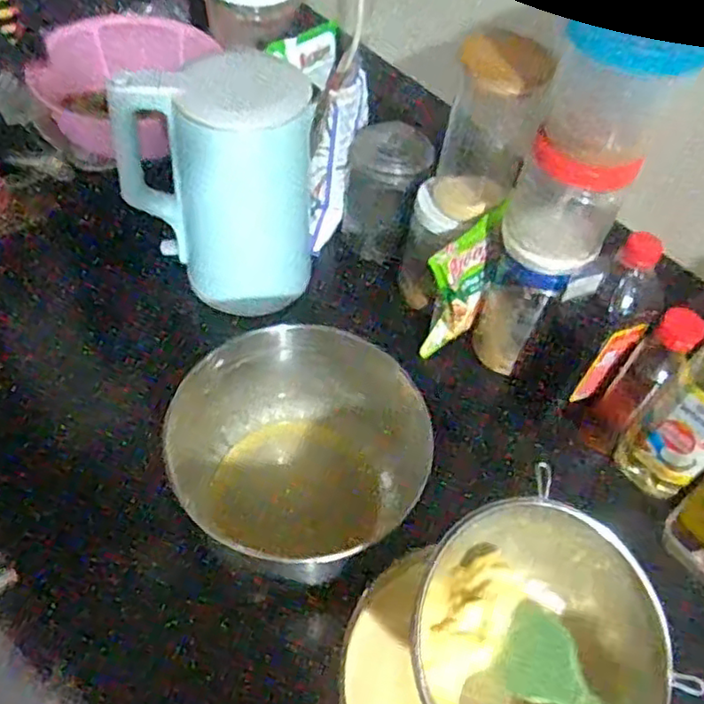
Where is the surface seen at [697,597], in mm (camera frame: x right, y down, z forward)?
(328, 233, 615)

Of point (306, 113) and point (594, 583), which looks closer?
point (594, 583)

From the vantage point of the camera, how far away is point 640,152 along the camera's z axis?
560mm

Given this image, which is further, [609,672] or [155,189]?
[155,189]

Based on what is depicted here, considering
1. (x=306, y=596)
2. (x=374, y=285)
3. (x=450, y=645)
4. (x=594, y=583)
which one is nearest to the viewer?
(x=450, y=645)

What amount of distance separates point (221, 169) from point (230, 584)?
1.347 ft

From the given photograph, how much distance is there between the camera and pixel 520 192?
61.0cm

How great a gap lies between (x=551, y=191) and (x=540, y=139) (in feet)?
0.16

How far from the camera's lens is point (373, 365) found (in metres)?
0.60

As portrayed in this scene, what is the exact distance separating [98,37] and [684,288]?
762 millimetres

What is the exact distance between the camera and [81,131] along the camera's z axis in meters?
0.76

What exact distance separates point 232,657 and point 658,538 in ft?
1.41

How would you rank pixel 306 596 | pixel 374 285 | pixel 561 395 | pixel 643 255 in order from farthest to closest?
pixel 374 285 > pixel 561 395 > pixel 306 596 > pixel 643 255

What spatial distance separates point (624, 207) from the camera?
58.1 centimetres

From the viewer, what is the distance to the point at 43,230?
2.613ft

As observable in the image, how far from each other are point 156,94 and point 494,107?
31.9 centimetres

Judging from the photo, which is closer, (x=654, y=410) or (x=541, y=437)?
(x=654, y=410)

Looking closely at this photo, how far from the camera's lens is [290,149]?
2.104 ft

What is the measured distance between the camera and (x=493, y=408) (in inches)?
28.51

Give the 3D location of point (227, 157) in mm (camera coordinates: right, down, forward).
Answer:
(-122, -190, 633)

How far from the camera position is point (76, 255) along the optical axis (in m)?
0.81

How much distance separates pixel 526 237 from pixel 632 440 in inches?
9.07

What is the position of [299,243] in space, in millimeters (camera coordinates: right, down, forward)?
(-62, -127, 756)
